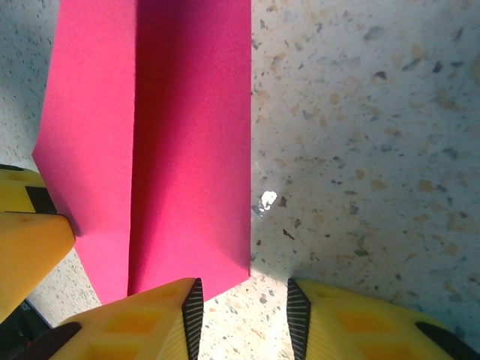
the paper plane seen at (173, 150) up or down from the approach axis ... up
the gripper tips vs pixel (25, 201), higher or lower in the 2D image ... lower
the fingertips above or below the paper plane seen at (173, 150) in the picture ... below
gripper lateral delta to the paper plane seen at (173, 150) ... 1.0 in to the left
